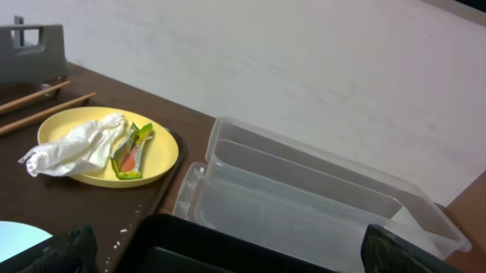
With the gripper as reference, the yellow plate at (162,150) sits to the left.
The side-to-side move that centers the gripper on the white napkin at (72,149) is 7 inches left.
To be level with the green-and-orange wrapper at (132,150), the gripper must still advance 11 inches.
Projected onto the approach axis, the distance from the fingertips to the yellow plate at (162,150) comes to 12 inches.
Lining my fingers up with the green-and-orange wrapper at (132,150) takes a sideways move of 5 inches left.
